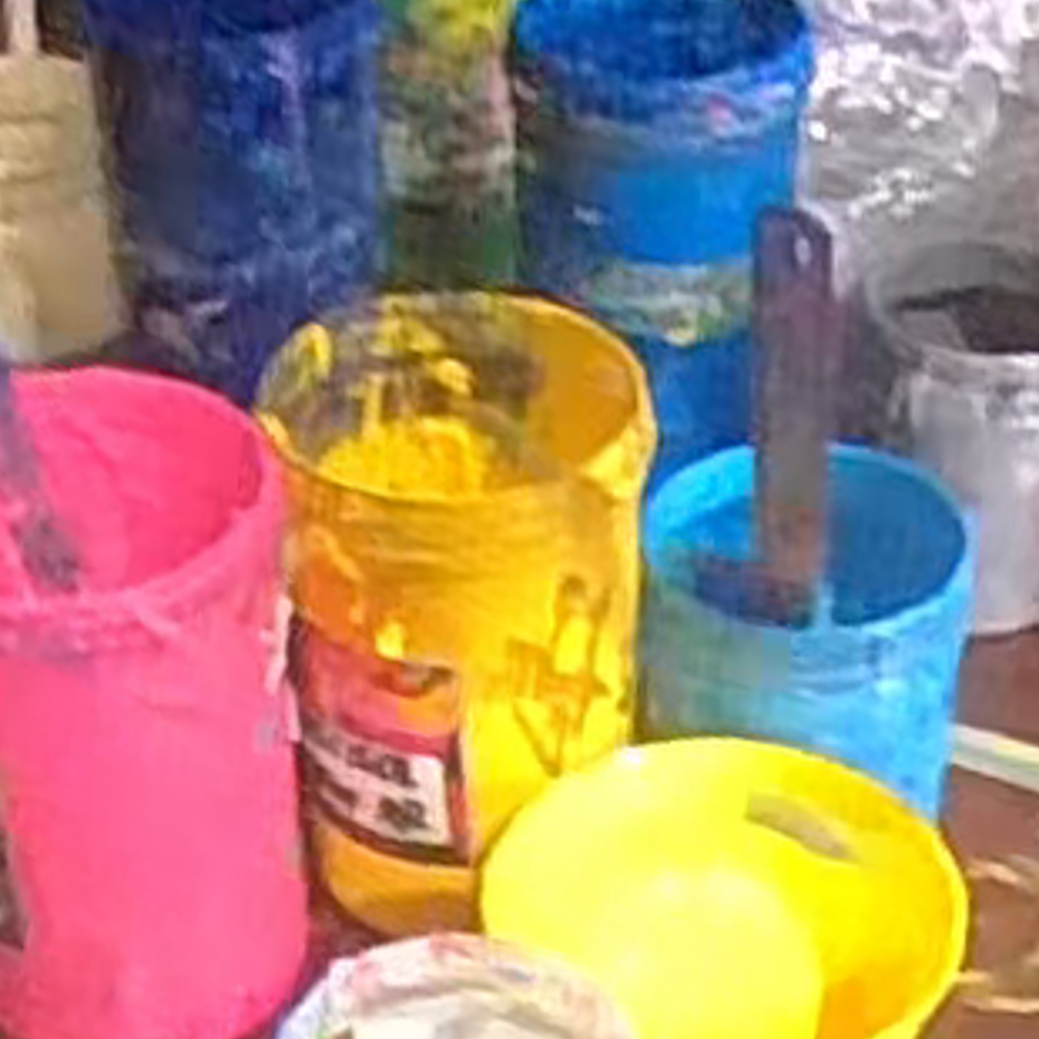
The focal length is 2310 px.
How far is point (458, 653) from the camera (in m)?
0.566
